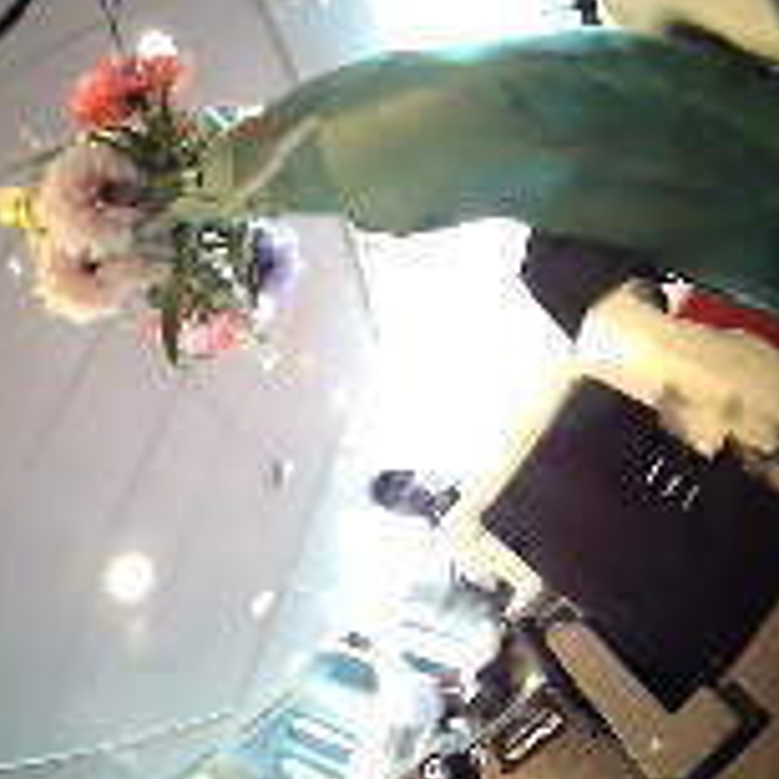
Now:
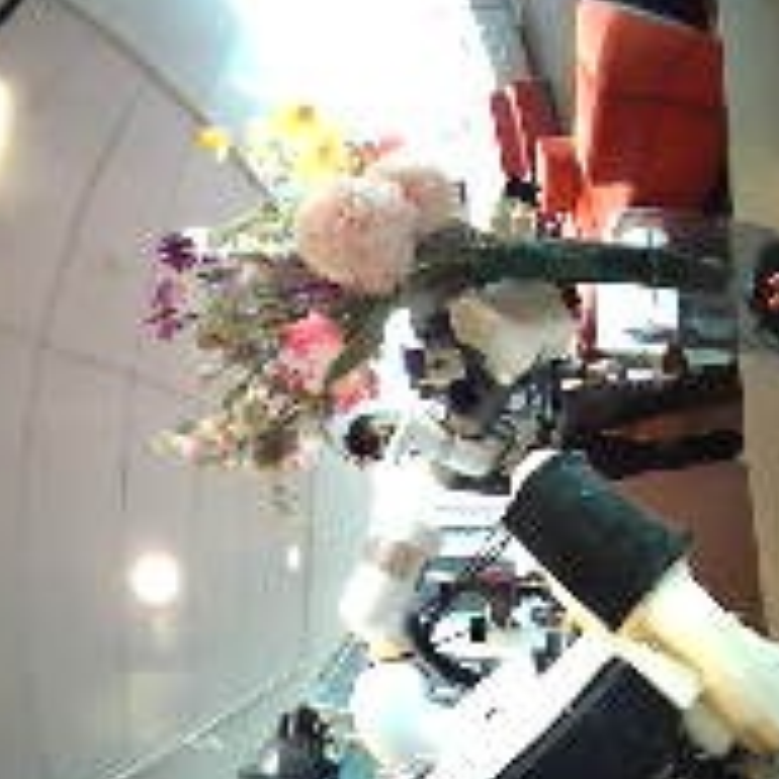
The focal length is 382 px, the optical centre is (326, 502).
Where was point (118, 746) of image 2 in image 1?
[36, 731]
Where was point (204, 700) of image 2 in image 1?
[133, 714]
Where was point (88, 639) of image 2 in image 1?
[47, 615]
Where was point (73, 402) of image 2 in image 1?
[122, 377]
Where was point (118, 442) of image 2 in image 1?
[148, 433]
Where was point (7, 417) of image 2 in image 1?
[57, 364]
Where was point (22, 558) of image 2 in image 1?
[15, 509]
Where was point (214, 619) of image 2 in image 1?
[171, 638]
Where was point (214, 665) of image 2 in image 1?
[155, 683]
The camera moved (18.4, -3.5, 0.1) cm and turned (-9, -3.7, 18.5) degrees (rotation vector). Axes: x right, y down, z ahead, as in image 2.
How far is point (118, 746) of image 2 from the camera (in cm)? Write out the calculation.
Match in image 1: (36, 731)
Lens distortion: too large to triangulate
Depth ~ 170.0 cm
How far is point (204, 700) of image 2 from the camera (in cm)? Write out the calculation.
Match in image 1: (133, 714)
Lens distortion: too large to triangulate
Depth ~ 236.8 cm
